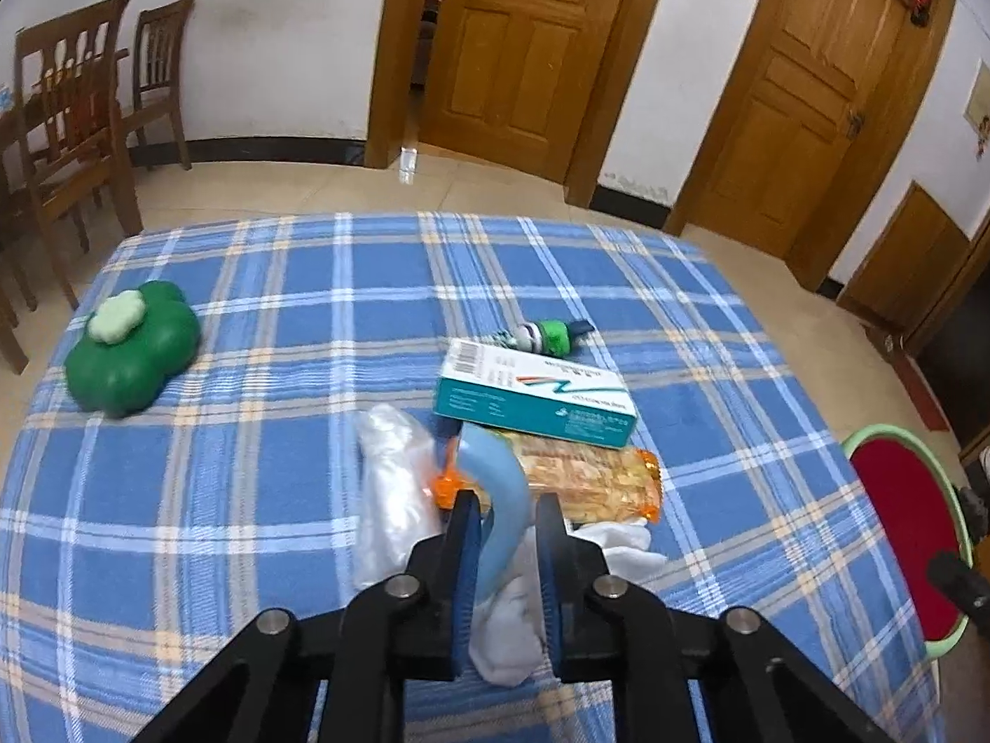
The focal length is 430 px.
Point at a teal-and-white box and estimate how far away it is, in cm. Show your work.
Pixel: (538, 395)
Edges: (439, 372), (636, 420)
Size in the image = √((636 - 439)² + (420 - 372)²) = 203 px
True size ≈ 8.8 cm
Distance = focal length × true size / size in the image = 430 × 8.8 / 203 = 18.6 cm
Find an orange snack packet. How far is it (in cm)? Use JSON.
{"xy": [588, 481], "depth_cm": 17.4}
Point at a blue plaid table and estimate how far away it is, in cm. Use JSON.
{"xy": [202, 491], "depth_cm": 15.3}
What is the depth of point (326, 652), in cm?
6.3
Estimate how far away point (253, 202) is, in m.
1.302
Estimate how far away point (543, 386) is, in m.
0.188
